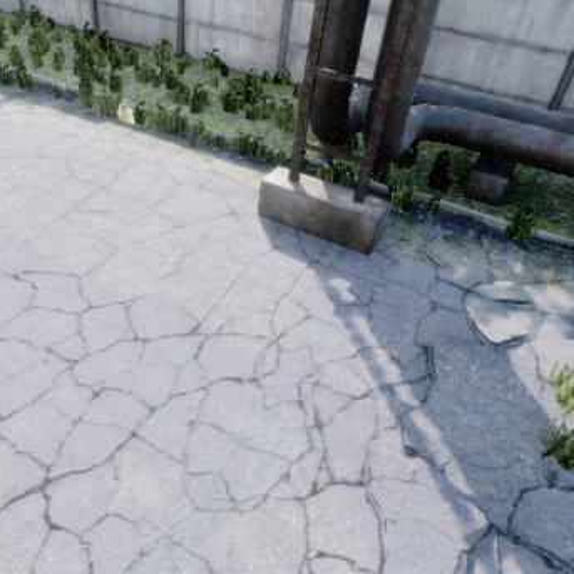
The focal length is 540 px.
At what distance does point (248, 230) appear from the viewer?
303 inches

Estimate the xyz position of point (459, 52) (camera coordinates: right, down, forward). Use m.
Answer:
(3.34, -4.66, 10.89)

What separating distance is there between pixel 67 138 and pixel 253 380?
21.0 ft

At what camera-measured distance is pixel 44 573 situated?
3821 millimetres

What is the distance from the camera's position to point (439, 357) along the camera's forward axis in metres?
6.07

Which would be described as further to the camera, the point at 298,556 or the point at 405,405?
the point at 405,405

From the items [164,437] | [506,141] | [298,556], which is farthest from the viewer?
[506,141]

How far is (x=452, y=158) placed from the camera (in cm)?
1054

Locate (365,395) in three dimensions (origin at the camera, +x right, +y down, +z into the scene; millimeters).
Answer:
(761, 1092, 5616)

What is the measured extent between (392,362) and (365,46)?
8.21 metres

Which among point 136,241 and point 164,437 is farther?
point 136,241

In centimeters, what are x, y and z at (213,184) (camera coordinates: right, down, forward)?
(-124, -168, 860)

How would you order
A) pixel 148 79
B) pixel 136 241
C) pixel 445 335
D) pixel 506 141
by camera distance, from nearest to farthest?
pixel 445 335 < pixel 136 241 < pixel 506 141 < pixel 148 79

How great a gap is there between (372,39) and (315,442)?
9398 millimetres

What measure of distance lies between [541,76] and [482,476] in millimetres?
8430

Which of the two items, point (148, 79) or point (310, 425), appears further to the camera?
point (148, 79)

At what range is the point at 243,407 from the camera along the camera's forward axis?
5258mm

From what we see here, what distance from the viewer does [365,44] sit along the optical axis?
38.0ft

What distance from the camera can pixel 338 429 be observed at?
5.24 metres

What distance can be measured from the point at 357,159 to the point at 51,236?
13.9ft

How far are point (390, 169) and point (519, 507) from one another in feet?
20.8

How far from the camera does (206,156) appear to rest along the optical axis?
9359mm

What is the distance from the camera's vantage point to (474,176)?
9063 mm
